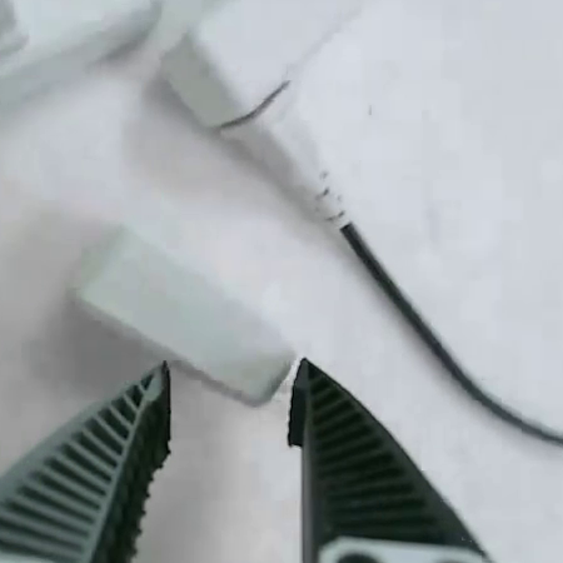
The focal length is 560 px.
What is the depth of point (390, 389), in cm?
15.2
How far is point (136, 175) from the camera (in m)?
0.139
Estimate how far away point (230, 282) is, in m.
0.144
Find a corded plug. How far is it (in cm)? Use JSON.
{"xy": [239, 68], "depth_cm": 11.8}
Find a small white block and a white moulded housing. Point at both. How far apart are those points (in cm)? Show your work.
Small white block: at (178, 308), depth ≈ 13.5 cm
White moulded housing: at (28, 31), depth ≈ 11.1 cm
Difference across the image ≈ 6.2 cm
Depth difference = 13.5 - 11.1 = 2.4 cm
Total distance = √(difference across the image² + depth difference²) = √(6.2² + 2.4²) = 6.6 cm
